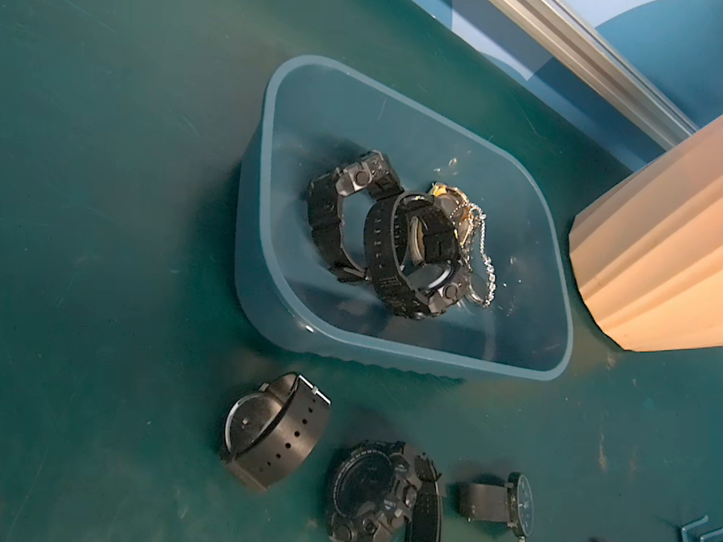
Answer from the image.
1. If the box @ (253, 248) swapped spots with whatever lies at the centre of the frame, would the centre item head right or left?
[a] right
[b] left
[b] left
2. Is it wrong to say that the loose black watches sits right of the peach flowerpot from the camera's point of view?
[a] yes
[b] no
[a] yes
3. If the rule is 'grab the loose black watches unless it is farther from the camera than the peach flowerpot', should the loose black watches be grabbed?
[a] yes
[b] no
[a] yes
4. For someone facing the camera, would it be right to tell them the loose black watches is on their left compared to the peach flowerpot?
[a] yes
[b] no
[b] no
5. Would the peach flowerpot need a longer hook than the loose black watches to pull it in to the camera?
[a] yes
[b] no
[a] yes
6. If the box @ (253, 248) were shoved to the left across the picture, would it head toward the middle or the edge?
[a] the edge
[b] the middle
[a] the edge
